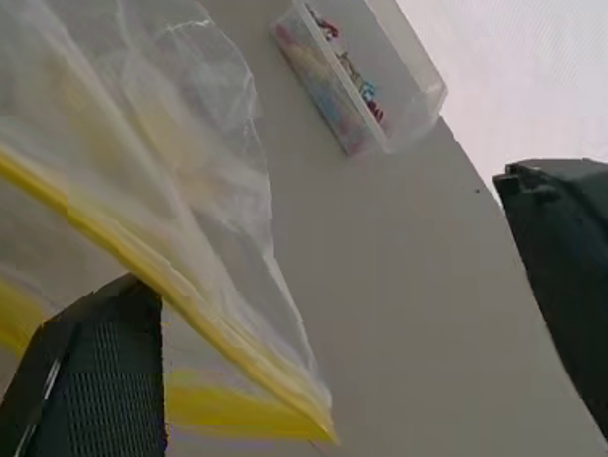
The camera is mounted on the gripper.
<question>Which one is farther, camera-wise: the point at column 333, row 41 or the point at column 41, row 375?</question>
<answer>point at column 333, row 41</answer>
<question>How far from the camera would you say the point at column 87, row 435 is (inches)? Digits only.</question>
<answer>3.0</answer>
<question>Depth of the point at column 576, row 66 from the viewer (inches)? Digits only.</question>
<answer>26.5</answer>
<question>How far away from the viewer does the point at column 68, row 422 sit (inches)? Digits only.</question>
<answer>2.8</answer>
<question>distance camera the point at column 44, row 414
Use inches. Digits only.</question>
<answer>2.7</answer>
